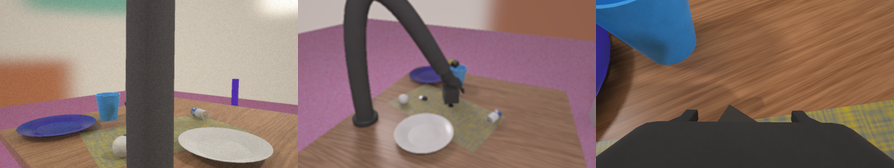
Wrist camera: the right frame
less depth (the surface at (666, 78) vs the cup at (651, 27)) ... the cup at (651, 27)
the surface at (640, 58) range from camera ... 18.5 cm
the surface at (763, 110) compared to the surface at (891, 23), nearer ... the surface at (763, 110)
foreground pick, the surface at (806, 9) vs the surface at (614, 140) ... the surface at (614, 140)
the surface at (841, 101) depth estimate ... 16.3 cm
